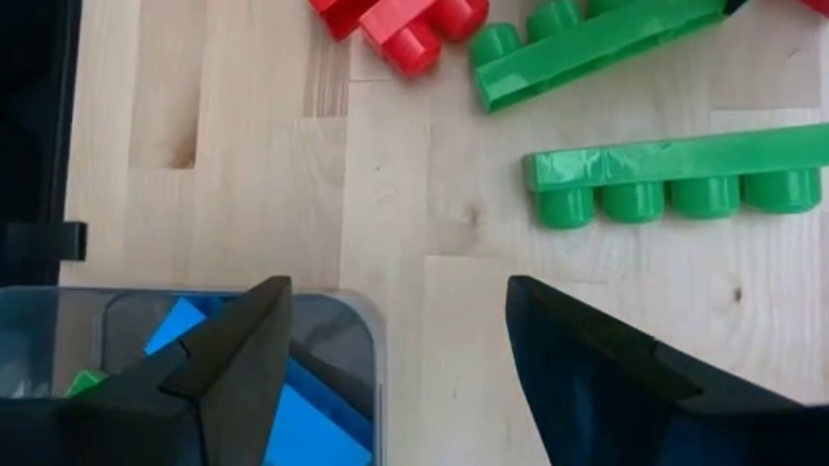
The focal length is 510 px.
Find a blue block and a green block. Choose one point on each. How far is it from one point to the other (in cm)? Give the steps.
Blue block: pixel (319, 449), depth ≈ 24.6 cm
Green block: pixel (754, 167), depth ≈ 22.1 cm
Difference in the image plane ≈ 23.4 cm
Depth difference = 24.6 - 22.1 = 2.5 cm
Distance = √(difference in the image plane² + depth difference²) = √(23.4² + 2.5²) = 23.5 cm
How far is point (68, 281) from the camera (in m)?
0.33
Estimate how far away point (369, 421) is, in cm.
27.7
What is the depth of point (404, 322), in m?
0.28
